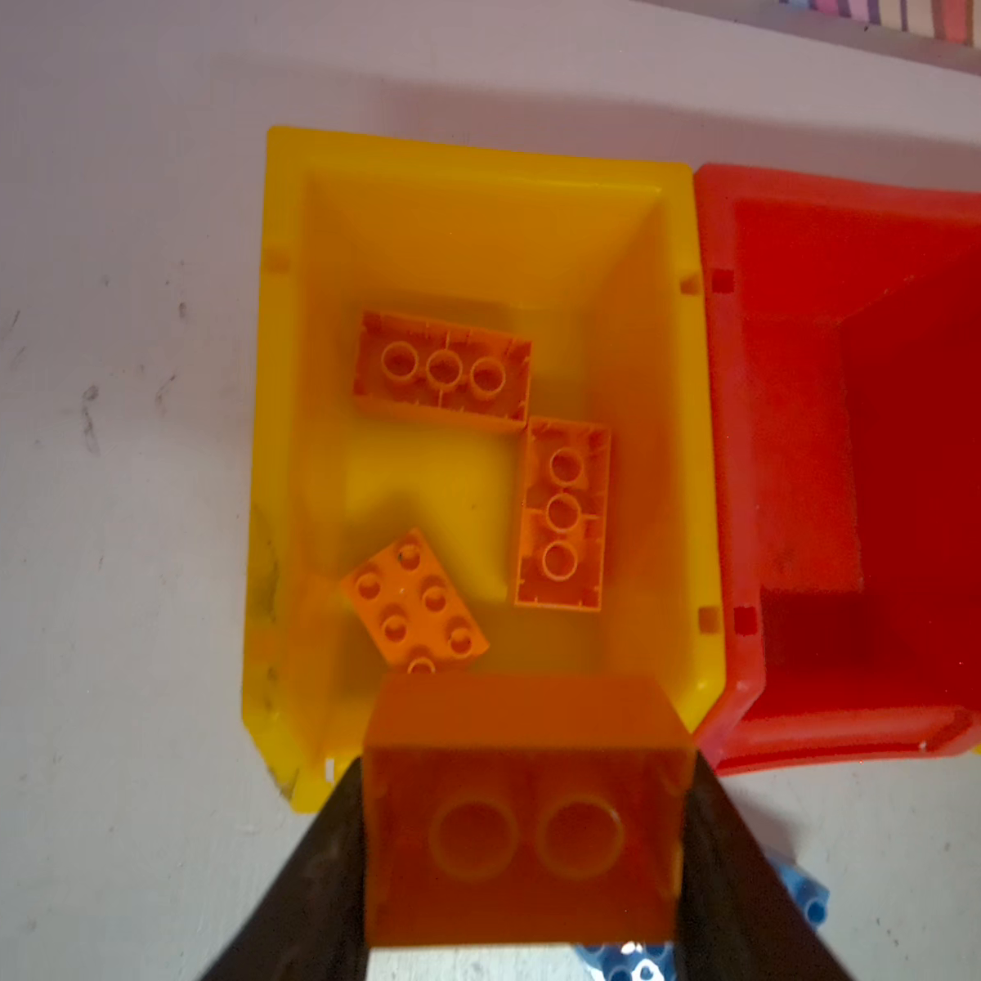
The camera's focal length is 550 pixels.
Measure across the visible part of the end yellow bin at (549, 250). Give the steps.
True span: about 12.1 cm
Edge pixels: (253, 468), (713, 487)
Apparent span = sqrt((713 - 253)^2 + (487 - 468)^2) = 460 px
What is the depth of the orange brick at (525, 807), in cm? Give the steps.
True span: about 4.7 cm
Edge pixels: (364, 810), (683, 806)
Apparent span = sqrt((683 - 364)^2 + (810 - 806)^2) = 319 px
Depth = focal length * true span / apparent span = 550 * 4.7 / 319 = 8.1 cm
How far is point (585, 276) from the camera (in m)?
0.203
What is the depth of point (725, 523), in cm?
15.2
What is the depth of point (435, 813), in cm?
8.0
